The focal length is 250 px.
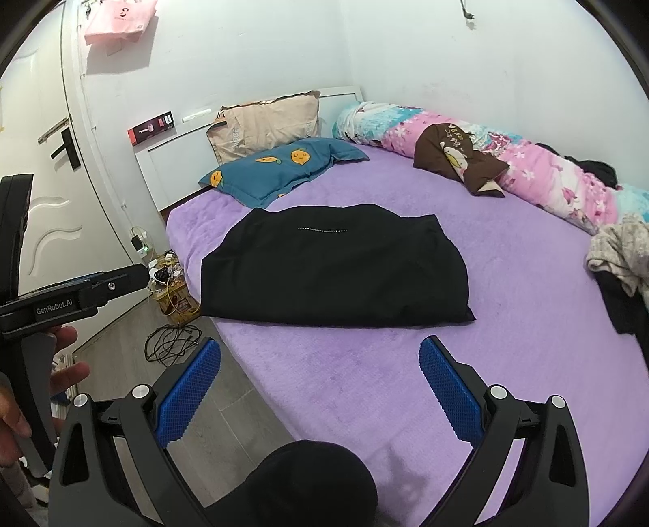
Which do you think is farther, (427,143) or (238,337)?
(427,143)

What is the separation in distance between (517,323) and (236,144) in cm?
123.4

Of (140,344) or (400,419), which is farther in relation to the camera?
(140,344)

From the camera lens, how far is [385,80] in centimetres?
125.0

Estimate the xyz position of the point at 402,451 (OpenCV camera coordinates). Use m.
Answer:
(0.117, 0.248, 0.271)

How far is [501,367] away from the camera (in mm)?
314

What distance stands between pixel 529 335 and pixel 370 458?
1.181ft

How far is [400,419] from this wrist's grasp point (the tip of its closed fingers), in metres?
0.277

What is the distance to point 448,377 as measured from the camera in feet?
0.251

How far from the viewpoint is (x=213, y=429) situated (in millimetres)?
704

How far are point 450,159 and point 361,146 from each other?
1.861 feet

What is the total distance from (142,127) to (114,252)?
0.658 m

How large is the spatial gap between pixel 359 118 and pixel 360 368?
1.341 meters

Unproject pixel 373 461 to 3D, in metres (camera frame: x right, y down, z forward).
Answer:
(0.078, 0.264, 0.273)

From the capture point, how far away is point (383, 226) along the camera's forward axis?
1.850 ft

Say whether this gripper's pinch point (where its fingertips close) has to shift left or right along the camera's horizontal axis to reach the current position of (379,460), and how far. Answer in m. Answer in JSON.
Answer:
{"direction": "right", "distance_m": 0.085}

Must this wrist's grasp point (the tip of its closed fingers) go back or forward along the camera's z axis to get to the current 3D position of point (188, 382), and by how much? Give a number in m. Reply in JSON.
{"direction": "back", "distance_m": 0.052}

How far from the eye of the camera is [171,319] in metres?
1.018

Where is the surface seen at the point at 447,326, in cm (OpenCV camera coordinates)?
(23.0, 9.3, 39.7)

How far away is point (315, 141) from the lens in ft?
3.510

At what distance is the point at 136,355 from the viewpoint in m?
0.969

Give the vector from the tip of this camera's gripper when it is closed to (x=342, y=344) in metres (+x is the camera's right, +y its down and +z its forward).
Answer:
(0.040, 0.084, 0.285)

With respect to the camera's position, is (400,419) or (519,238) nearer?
(400,419)

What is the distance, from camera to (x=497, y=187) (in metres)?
0.697

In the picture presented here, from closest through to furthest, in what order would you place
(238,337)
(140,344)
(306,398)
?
(306,398)
(238,337)
(140,344)

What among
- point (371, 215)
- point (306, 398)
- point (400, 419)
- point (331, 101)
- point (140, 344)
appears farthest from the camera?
point (331, 101)

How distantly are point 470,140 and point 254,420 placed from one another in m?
1.400
